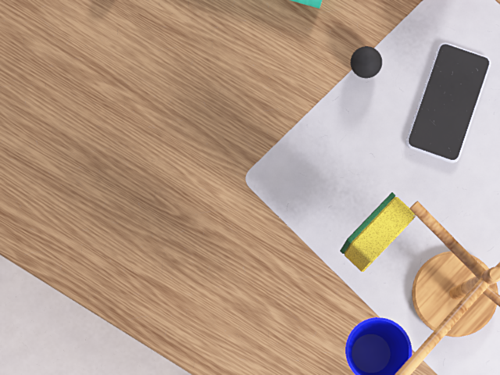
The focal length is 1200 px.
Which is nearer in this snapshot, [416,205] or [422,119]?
[416,205]

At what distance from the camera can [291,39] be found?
151.4cm

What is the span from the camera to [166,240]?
4.828ft

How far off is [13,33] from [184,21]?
21.6 centimetres

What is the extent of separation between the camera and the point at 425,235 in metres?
1.471

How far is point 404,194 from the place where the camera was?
1480 millimetres

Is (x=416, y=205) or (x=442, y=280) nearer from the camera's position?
(x=416, y=205)

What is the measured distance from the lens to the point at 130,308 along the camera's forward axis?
1458mm

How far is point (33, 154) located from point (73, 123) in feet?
0.203

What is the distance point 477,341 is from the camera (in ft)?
4.755

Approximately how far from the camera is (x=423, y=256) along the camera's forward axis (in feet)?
4.812

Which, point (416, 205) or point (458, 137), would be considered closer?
point (416, 205)

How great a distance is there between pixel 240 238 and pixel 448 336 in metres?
0.277

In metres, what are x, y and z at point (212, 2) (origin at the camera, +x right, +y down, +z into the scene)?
(-0.048, -0.234, 1.522)

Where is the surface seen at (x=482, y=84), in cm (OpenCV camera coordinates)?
(28.9, -12.8, 149.4)

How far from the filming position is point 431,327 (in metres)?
1.440

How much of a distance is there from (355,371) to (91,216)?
0.436m
